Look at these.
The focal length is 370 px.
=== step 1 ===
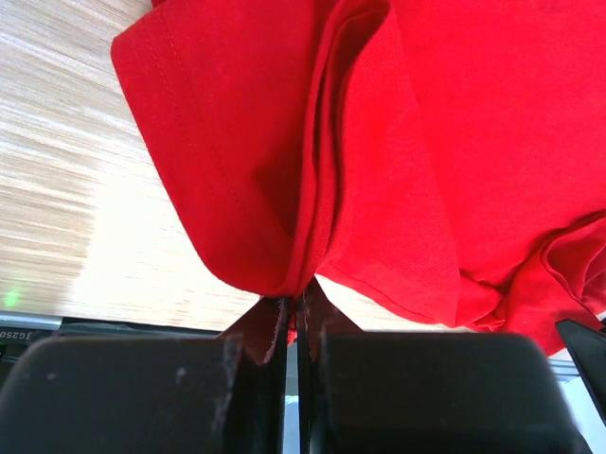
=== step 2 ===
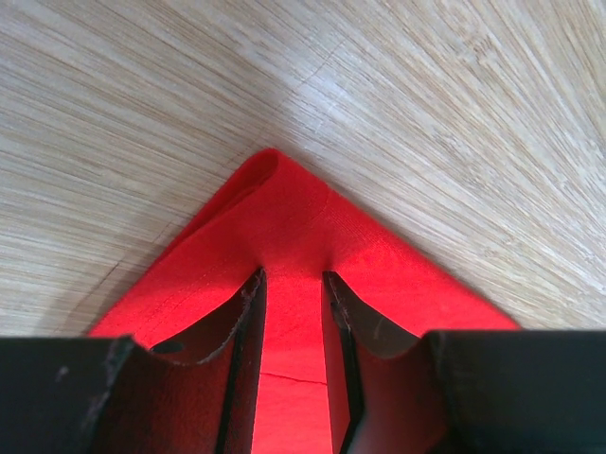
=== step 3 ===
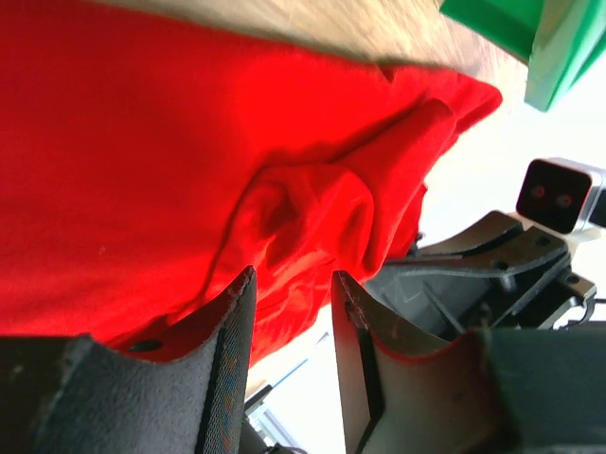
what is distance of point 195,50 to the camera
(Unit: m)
0.082 m
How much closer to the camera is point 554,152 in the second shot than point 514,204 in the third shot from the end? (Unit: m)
0.109 m
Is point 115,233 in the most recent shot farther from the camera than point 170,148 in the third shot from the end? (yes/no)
no
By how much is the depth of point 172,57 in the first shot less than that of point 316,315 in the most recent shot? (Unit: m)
0.189 m
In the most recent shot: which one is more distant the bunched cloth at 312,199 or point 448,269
point 448,269
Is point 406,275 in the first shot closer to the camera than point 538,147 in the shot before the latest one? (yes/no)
no
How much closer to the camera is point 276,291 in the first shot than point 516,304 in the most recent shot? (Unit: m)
0.091 m
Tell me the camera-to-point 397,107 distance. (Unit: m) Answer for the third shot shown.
0.169 m
